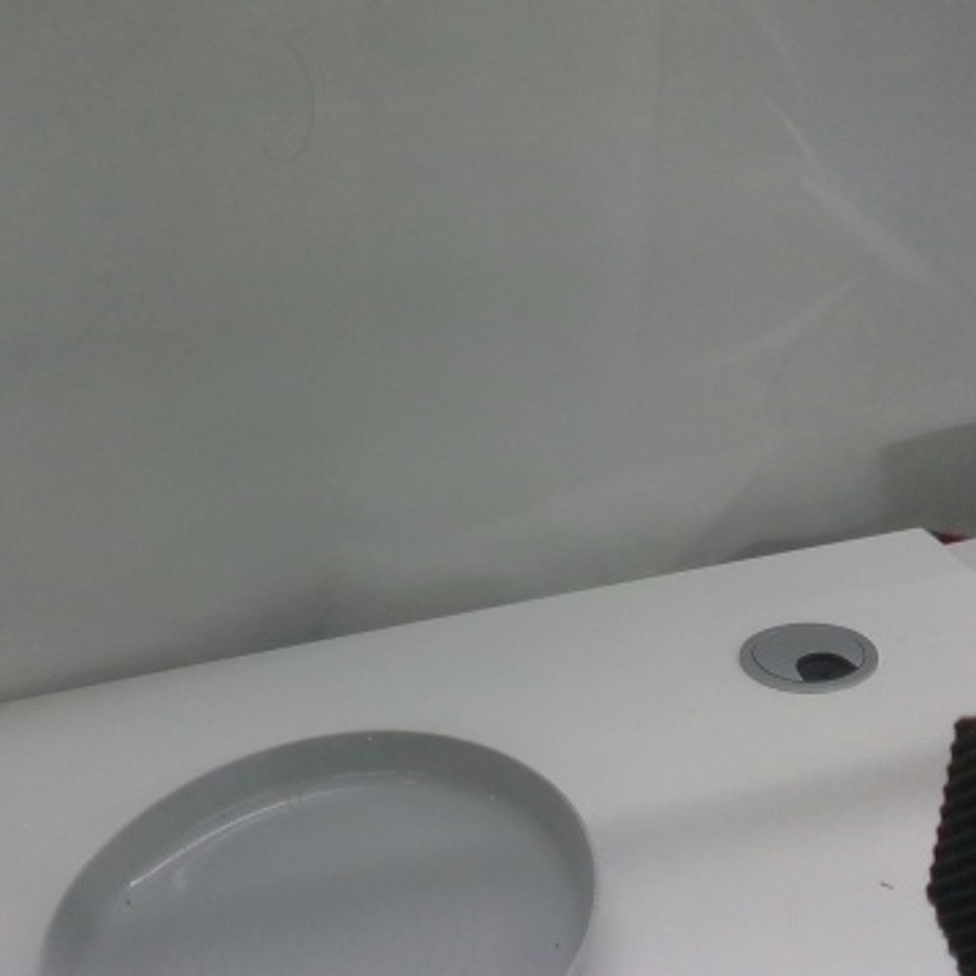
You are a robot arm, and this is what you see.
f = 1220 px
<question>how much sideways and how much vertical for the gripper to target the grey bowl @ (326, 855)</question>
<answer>left: 0.030 metres, then down: 0.213 metres</answer>
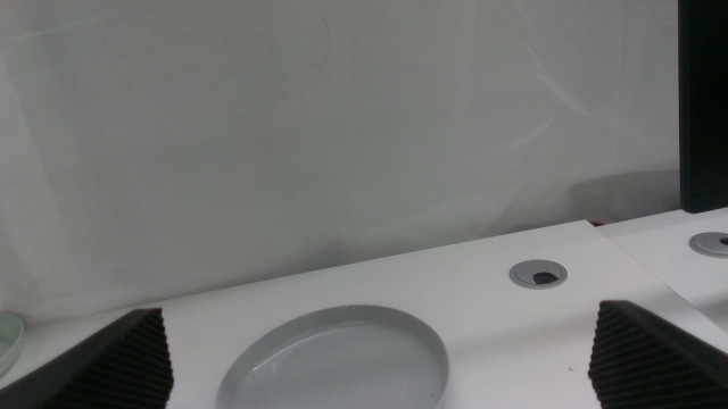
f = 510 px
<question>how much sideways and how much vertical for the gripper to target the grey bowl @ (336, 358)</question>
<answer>left: 0.030 metres, then down: 0.212 metres</answer>
